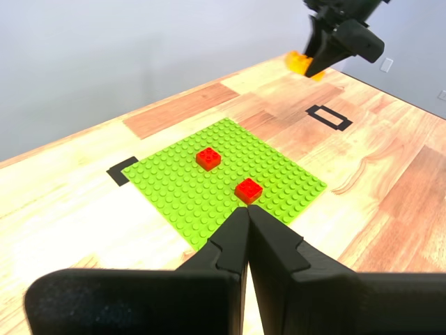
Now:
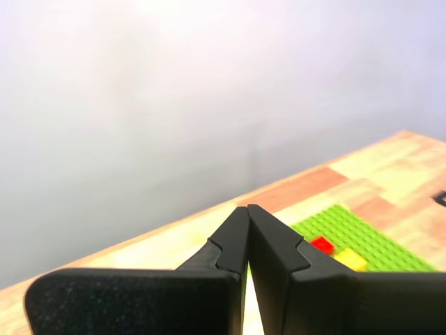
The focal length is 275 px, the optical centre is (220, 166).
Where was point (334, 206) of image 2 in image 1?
[224, 120]
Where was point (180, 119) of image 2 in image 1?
[49, 22]
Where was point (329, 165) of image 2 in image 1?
[221, 81]
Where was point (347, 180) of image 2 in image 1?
[237, 95]
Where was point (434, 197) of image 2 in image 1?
[308, 111]
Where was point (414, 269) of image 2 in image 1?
[287, 171]
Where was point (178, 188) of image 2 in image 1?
[60, 112]
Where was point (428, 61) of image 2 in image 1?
out of view
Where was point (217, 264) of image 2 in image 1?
on the gripper
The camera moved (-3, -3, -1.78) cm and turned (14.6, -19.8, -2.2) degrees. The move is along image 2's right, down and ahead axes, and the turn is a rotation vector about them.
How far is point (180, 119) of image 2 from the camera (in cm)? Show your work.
Same point in image 1: (49, 22)
Lens distortion: small
Corrected for the turn = (49, 22) rotated by (-14.6, 19.8, 2.2) degrees = (173, 111)
Shift in y = 111 - 119 = -8 px, too small to triangulate
Depth ≈ 105.7 cm
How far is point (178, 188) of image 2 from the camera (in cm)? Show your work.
Same point in image 1: (60, 112)
Lens distortion: small
Corrected for the turn = (60, 112) rotated by (-14.6, 19.8, 2.2) degrees = (172, 182)
Shift in x = 172 - 178 = -6 px, too small to triangulate
Depth ≈ 118.1 cm
